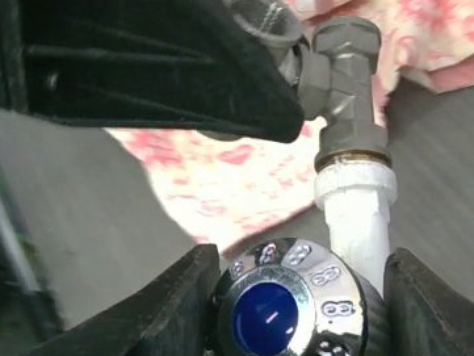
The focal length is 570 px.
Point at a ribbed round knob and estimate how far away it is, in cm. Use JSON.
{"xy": [296, 335], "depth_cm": 11.3}
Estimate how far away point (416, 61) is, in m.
0.422
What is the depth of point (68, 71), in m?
0.154
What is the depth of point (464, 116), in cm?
43.1
